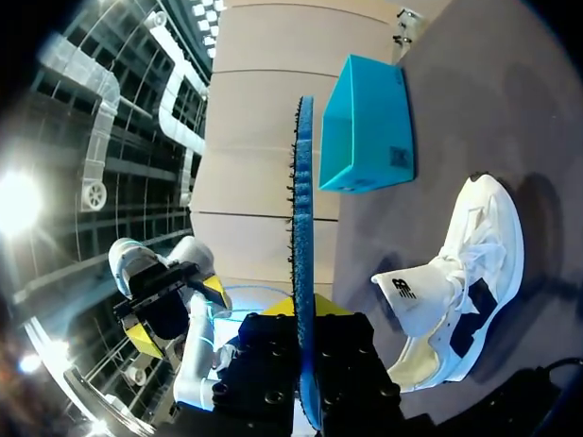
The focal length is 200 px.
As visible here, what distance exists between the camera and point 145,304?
7.23 inches

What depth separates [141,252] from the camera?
25.4 centimetres

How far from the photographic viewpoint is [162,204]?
5.594m

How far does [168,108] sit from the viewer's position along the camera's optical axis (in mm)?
4238

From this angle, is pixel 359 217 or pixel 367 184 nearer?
pixel 367 184

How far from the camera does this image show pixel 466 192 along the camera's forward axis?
0.520 ft

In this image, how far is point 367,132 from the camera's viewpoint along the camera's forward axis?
33.4cm

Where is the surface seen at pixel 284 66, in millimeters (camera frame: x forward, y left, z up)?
(1499, 96, 1457)

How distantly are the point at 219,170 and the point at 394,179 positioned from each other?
1663 mm

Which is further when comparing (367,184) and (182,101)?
(182,101)

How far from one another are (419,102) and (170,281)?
1.773 feet

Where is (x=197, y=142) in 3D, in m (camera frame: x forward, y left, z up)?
(6.005, 3.277, 2.603)

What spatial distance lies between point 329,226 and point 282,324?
65.29 inches

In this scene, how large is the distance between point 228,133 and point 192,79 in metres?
5.181

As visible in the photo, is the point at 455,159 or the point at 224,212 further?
the point at 224,212

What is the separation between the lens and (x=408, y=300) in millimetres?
127

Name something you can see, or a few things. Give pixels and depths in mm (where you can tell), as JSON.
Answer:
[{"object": "shoe", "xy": [463, 283], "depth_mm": 126}, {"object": "insole", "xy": [303, 206]}]

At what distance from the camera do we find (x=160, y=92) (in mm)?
3745
